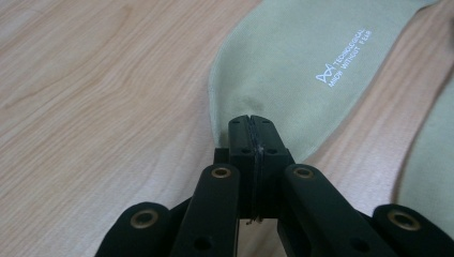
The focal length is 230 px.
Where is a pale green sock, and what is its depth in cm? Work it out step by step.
Position in the image: (303, 51)
Edge pixels: (248, 14), (358, 98)
Size in the image = √((358 - 248)² + (98 - 14)²) = 138 px
Actual size ≈ 7.4 cm
Depth = focal length × actual size / size in the image = 230 × 7.4 / 138 = 12.3 cm
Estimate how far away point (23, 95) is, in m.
0.139
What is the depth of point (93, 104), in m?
0.132
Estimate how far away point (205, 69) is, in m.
0.135
